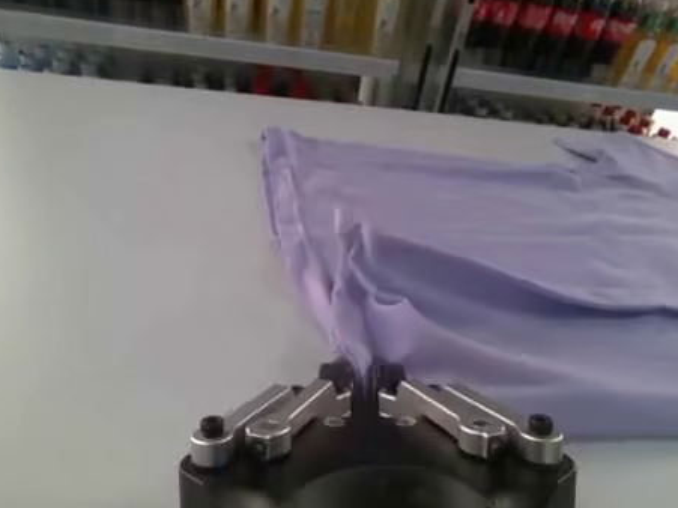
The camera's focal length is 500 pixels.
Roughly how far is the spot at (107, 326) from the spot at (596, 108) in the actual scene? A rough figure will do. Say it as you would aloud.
one thousand five hundred thirty-five millimetres
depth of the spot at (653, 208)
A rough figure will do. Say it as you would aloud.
four hundred fifty-six millimetres
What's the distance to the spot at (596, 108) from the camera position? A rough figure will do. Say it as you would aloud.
one thousand four hundred twenty-nine millimetres
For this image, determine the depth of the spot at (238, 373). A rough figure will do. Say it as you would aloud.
two hundred twenty-three millimetres
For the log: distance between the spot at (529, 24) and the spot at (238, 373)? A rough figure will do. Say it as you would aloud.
one thousand ninety-five millimetres
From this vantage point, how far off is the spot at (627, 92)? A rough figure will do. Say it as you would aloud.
one thousand one hundred sixty-seven millimetres
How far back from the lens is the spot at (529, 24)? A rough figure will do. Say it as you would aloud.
one thousand fifty-nine millimetres
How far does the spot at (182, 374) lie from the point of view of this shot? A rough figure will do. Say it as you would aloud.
two hundred sixteen millimetres
